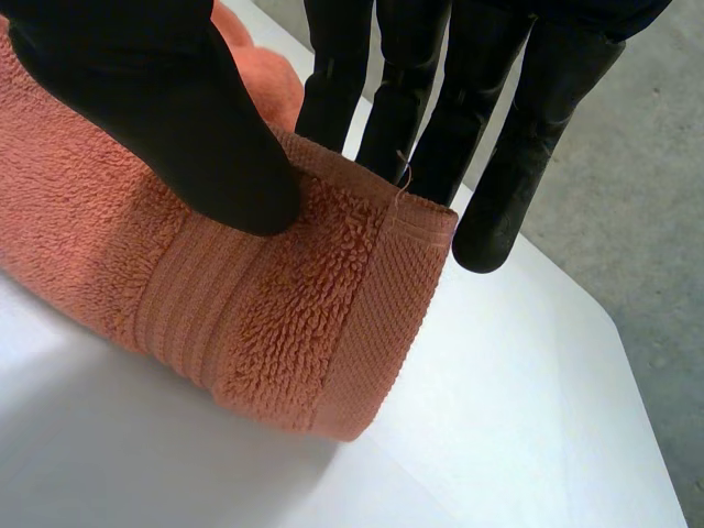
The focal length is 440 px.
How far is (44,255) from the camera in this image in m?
0.13

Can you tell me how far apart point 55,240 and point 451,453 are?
0.19 m

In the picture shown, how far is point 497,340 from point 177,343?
263 millimetres

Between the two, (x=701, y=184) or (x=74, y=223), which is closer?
(x=74, y=223)

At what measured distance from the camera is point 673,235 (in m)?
0.59

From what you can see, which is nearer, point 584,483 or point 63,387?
point 63,387

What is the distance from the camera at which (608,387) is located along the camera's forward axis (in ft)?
1.38

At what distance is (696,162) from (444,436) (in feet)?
1.87

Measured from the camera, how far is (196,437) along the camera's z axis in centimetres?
13.4

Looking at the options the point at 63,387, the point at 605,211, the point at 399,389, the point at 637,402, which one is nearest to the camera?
the point at 63,387

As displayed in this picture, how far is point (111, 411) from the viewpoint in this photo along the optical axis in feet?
0.41

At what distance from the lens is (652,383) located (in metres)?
0.66

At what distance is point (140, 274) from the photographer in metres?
0.13

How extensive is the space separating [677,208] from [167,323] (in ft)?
2.22

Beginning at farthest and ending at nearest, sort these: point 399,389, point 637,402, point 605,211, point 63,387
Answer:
1. point 605,211
2. point 637,402
3. point 399,389
4. point 63,387

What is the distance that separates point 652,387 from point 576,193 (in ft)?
1.09

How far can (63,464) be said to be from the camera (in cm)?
11.0

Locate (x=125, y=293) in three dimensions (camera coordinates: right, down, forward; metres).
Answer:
(-0.066, 0.010, 0.128)

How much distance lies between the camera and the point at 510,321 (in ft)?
1.24

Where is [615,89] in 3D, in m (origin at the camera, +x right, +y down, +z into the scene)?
(0.351, -0.224, 0.563)

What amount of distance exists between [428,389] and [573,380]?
21.0 centimetres

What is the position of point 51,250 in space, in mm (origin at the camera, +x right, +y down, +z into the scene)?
(-90, -3, 130)

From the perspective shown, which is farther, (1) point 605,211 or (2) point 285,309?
(1) point 605,211
